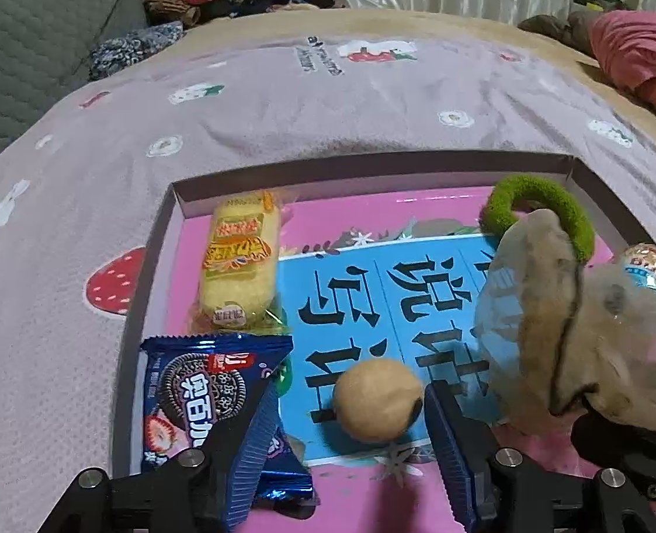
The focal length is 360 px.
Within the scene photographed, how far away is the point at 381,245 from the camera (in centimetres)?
20.7

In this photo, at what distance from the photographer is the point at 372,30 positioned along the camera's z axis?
71.4 centimetres

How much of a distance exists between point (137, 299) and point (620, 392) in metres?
0.195

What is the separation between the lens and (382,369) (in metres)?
0.127

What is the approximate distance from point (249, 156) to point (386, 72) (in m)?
0.256

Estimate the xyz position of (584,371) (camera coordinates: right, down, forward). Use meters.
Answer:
(0.072, 0.028, 0.080)

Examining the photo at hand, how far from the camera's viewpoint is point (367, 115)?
31.0cm

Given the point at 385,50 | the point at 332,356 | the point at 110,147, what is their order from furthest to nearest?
the point at 385,50, the point at 110,147, the point at 332,356

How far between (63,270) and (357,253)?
8.04 inches

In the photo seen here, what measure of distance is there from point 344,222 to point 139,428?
0.161 m

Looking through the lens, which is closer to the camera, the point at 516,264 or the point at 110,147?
the point at 516,264

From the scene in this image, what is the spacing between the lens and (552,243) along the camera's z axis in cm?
9.5

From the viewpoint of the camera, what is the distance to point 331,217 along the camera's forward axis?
0.736 ft

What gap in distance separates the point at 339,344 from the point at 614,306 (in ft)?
0.389

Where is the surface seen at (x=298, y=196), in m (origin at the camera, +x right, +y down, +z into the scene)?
(-0.020, -0.046, 0.234)

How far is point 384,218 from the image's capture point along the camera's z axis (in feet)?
0.729

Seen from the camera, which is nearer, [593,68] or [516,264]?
[516,264]

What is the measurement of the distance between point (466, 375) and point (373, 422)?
57 millimetres

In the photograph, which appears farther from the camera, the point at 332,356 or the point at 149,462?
the point at 332,356

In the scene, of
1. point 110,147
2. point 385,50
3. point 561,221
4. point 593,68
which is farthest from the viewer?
point 593,68

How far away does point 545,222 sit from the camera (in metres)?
0.101

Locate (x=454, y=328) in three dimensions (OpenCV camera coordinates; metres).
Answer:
(0.062, 0.030, 0.167)

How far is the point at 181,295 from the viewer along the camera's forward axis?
18.7cm
